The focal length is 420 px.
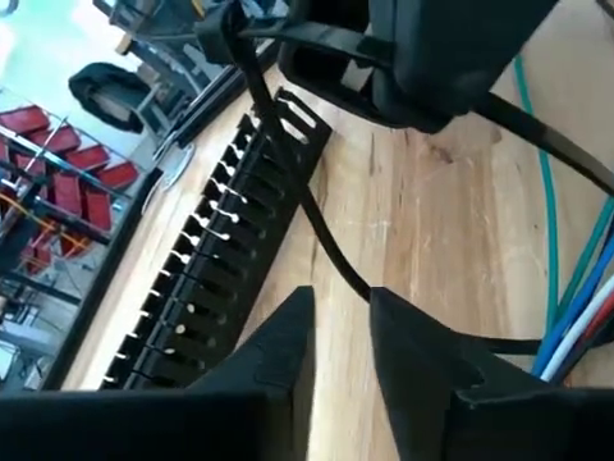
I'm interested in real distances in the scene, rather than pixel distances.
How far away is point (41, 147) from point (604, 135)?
3464mm

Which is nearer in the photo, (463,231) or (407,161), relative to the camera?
(463,231)

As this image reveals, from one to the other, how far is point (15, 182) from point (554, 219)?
10.460ft

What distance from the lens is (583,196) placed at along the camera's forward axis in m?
0.13

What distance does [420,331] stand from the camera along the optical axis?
0.08 m

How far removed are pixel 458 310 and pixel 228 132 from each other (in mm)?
414

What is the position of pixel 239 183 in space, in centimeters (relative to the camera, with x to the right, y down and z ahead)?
(-4.2, -2.9, 26.1)

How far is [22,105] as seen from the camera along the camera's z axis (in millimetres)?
2905

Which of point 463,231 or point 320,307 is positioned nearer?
point 463,231

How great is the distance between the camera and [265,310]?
247 millimetres

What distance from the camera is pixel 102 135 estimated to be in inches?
122.49

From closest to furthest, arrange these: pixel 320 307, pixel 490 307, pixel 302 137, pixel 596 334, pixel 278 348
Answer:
1. pixel 278 348
2. pixel 596 334
3. pixel 490 307
4. pixel 320 307
5. pixel 302 137

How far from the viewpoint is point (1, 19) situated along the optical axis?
275.4 cm

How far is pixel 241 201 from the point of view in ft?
0.85

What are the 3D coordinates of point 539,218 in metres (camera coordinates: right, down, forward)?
(0.080, -0.004, 0.140)

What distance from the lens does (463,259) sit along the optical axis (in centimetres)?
15.6

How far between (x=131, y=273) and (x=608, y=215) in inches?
19.82
